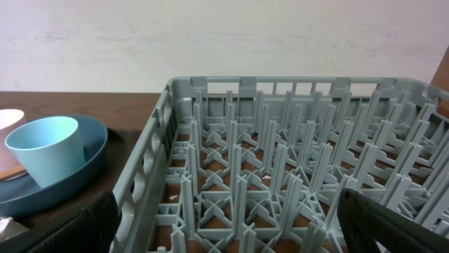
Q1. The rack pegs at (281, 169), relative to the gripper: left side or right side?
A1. right

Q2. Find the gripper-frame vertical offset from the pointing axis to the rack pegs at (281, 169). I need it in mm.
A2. down 93 mm

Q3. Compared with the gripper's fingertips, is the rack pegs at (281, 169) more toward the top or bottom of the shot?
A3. top

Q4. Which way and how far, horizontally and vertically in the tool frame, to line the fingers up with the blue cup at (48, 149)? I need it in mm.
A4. left 203 mm; down 63 mm

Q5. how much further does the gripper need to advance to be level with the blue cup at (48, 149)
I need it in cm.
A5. 15.4 cm

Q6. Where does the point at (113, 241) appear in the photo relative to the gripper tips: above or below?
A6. below

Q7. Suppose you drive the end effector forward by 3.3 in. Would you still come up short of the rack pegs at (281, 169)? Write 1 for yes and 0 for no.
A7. 1

